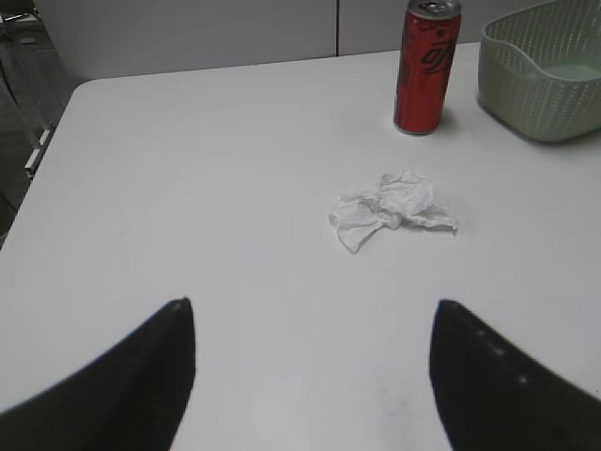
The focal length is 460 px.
Q1. Which way is the red drink can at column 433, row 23, left or right of the gripper jaws? Tell me briefly.
A1. The red drink can lies to the gripper's right.

Q2. How far is it, along the gripper's heading, from the fingertips to the red drink can? Use a full sentence.
A2. The fingertips would draw level with the red drink can after a forward move of 0.383 meters.

Q3. in the cam frame, jaws up or down toward the red drink can
Use a full sentence.
A3. In my own camera frame, to point at the red drink can I have to go up.

